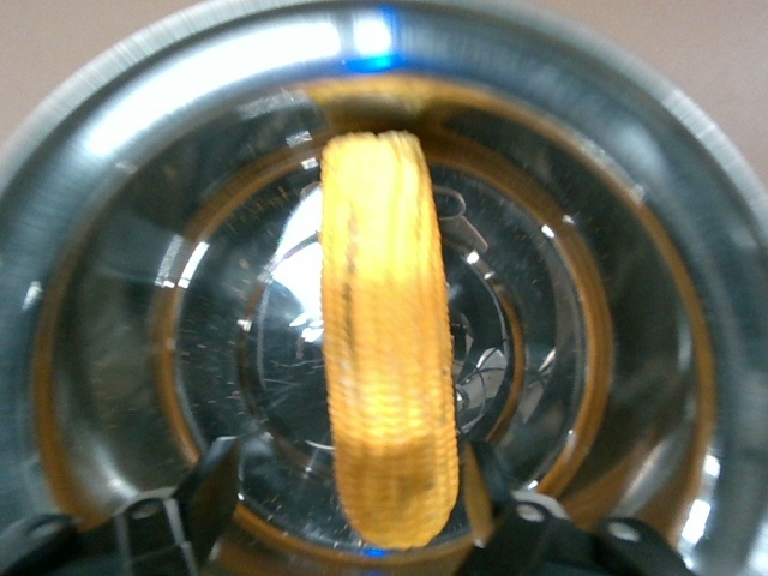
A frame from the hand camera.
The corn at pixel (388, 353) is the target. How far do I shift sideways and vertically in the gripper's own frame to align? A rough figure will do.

right by 0.01 m, then up by 0.03 m

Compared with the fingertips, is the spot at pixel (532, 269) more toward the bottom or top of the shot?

top

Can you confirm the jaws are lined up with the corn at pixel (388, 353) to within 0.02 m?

no

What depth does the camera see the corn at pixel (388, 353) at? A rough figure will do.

0.18 m

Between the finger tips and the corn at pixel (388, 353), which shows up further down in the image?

the finger tips

